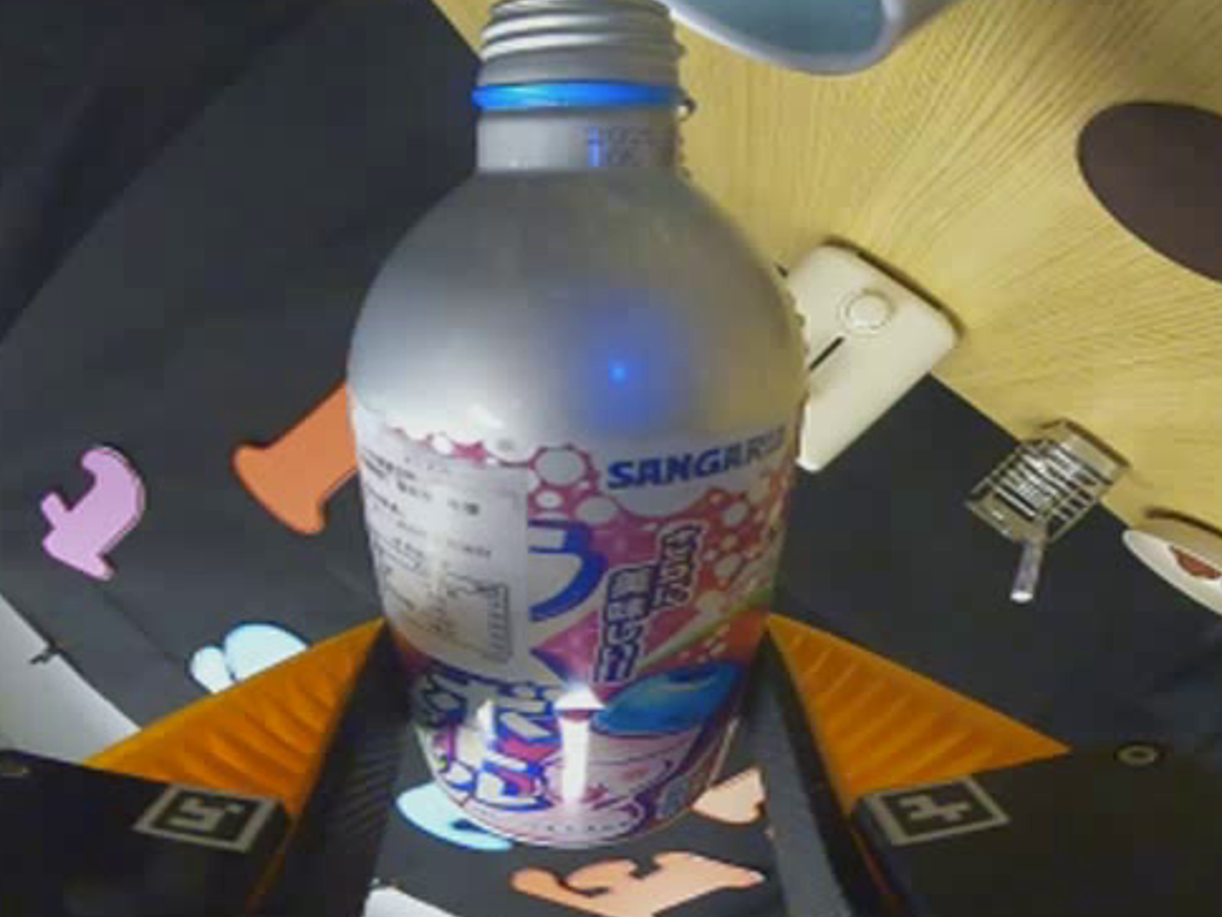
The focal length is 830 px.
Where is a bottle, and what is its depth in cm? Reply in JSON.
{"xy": [579, 362], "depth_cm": 9.1}
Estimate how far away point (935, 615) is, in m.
0.76
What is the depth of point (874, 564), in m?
0.78
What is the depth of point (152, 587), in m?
0.87
